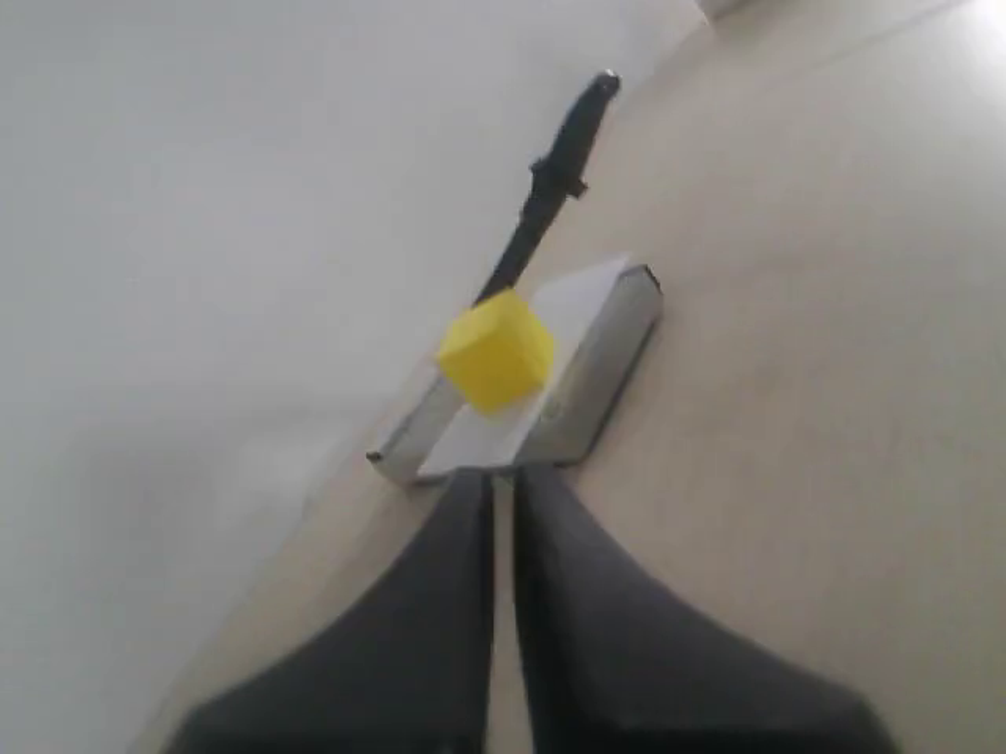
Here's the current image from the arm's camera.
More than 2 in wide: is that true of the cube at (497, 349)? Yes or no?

Yes.

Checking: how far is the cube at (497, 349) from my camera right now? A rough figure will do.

~22 in.

